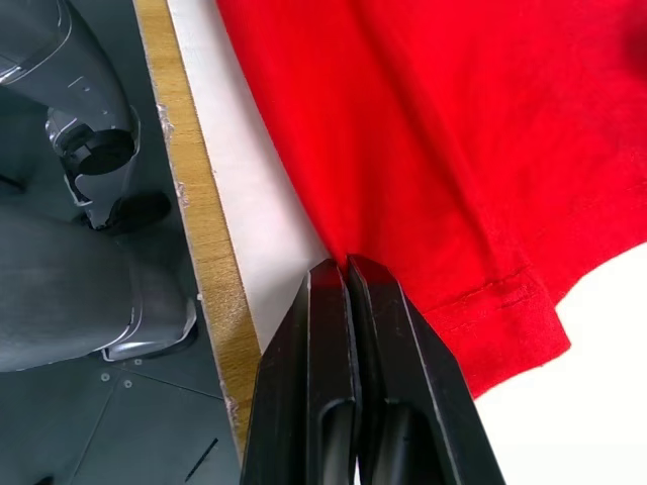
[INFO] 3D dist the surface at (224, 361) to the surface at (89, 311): 211 mm.
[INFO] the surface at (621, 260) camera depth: 112 mm.
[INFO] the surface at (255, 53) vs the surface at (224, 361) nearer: The surface at (224, 361).
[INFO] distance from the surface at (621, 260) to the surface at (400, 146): 71 mm.
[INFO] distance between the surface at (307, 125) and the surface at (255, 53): 29 mm.
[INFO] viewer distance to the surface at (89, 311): 255 mm.
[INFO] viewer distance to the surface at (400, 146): 110 mm.
